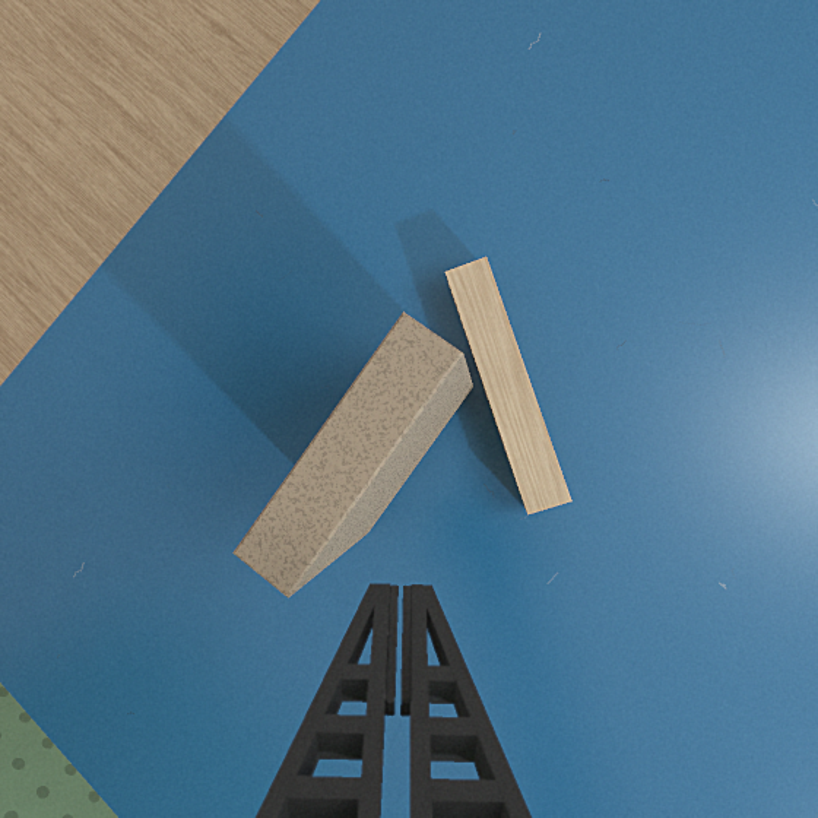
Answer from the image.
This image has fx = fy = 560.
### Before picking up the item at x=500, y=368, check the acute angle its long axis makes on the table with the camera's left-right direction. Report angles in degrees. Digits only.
72

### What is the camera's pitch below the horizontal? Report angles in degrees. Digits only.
82

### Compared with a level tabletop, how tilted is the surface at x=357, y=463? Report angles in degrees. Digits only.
0

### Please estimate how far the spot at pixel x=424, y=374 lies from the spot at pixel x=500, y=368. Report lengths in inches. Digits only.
4

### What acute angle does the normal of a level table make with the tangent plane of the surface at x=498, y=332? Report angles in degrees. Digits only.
90

